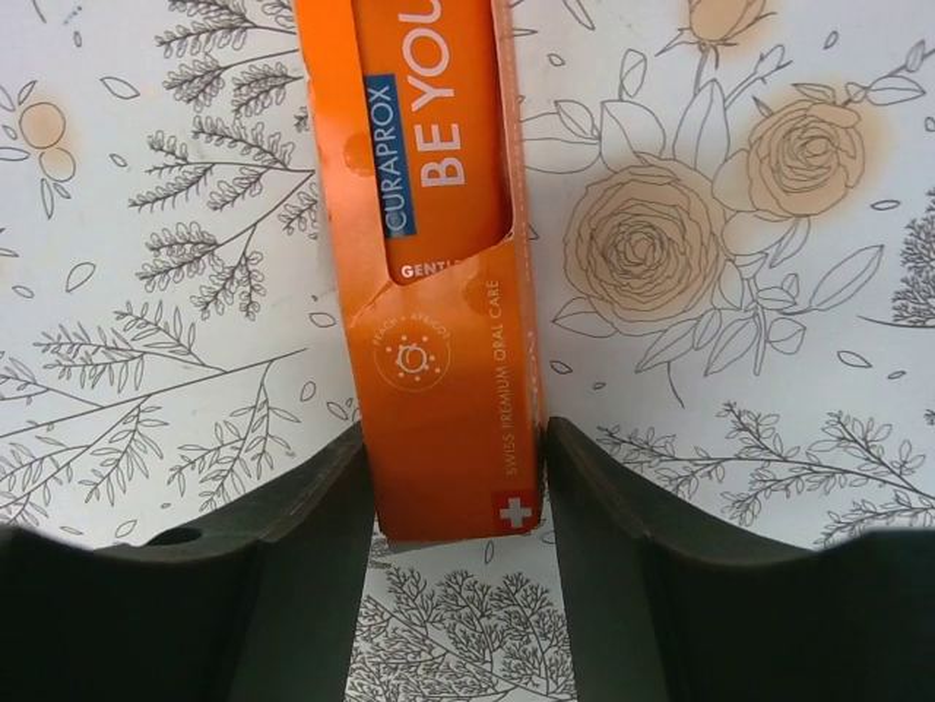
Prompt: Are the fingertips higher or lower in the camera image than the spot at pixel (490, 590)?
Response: In the camera image, the fingertips appear higher than the spot at pixel (490, 590).

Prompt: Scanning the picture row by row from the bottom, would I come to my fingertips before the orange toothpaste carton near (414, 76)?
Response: Yes.

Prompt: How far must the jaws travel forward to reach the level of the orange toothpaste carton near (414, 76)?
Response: 3.3 cm ahead.

